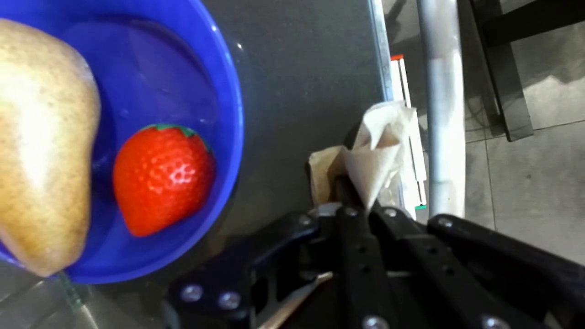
<question>How broad is the strawberry?
Options: 4.2 cm | 2.3 cm | 1.3 cm | 0.7 cm</question>
<answer>4.2 cm</answer>
<question>how far away is the napkin from the camera in this shot
Options: 6.5 cm | 13.7 cm</question>
<answer>13.7 cm</answer>
<question>Estimate the true distance between the strawberry near (162, 180) and the bowl near (210, 59).
Options: 5.8 cm | 27.6 cm | 2.7 cm | 12.7 cm</question>
<answer>5.8 cm</answer>
